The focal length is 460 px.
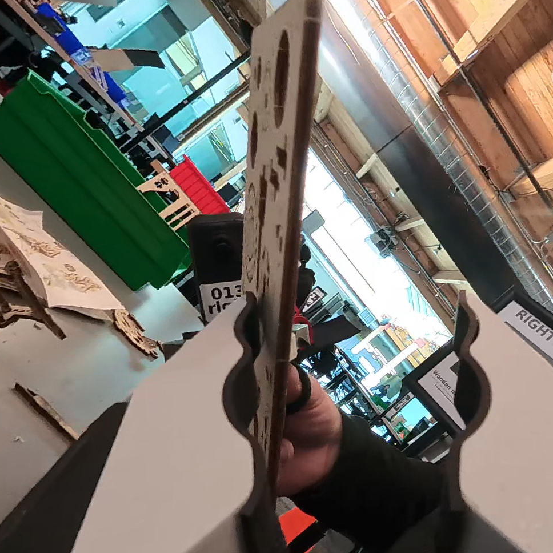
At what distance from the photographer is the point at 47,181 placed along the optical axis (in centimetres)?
69.3

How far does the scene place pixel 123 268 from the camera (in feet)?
2.317

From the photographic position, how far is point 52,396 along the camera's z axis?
13.69 inches

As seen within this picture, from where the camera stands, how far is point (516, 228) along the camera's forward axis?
4031mm

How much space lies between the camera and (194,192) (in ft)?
6.792

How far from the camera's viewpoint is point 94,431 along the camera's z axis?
8.8cm
